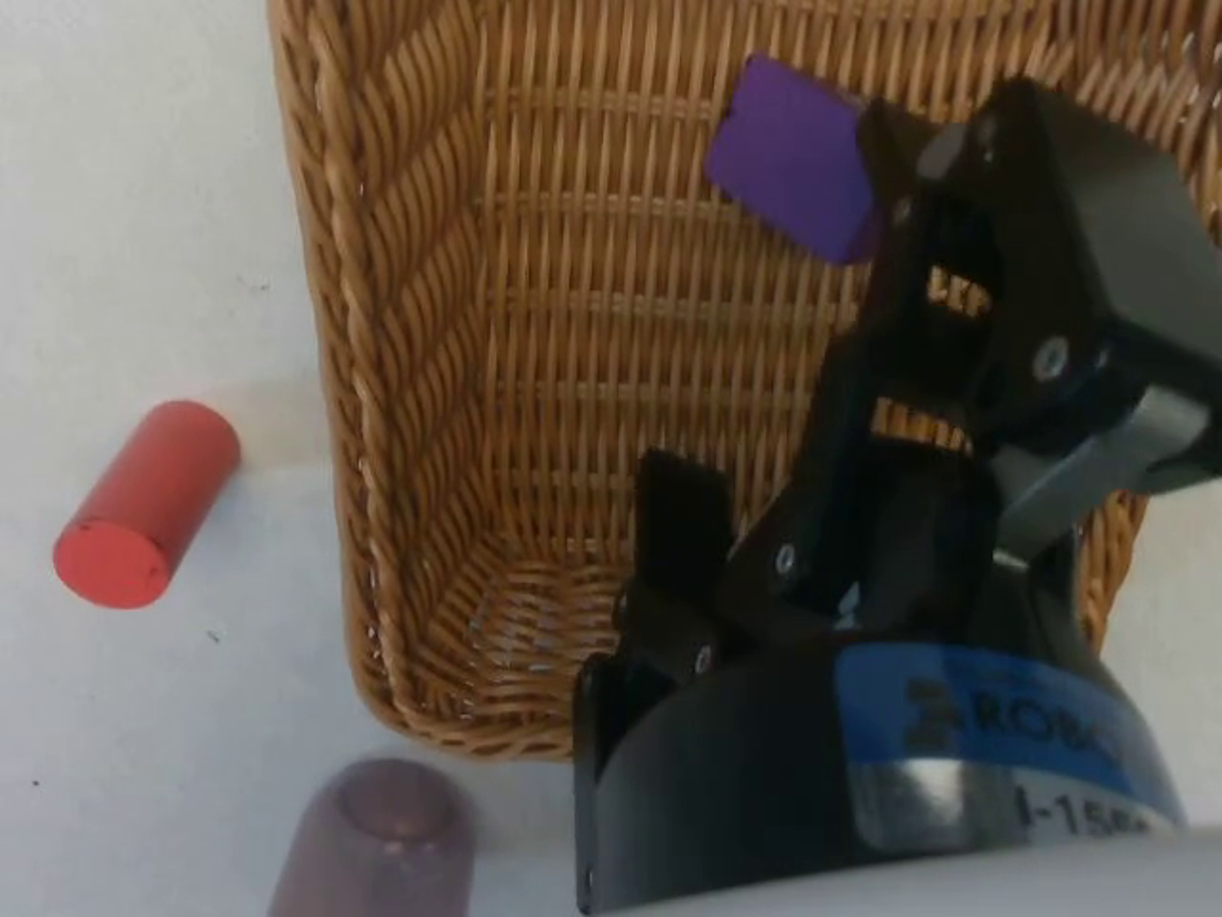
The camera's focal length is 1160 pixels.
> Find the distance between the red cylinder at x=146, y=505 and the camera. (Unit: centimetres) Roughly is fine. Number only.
30
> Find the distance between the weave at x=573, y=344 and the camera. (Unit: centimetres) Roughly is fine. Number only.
31
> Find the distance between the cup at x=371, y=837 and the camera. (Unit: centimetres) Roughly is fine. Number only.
40
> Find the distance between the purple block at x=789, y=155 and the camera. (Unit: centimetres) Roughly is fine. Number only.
25
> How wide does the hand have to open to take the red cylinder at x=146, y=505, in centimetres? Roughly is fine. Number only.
3
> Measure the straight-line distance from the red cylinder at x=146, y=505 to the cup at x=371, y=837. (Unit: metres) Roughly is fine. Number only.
0.16
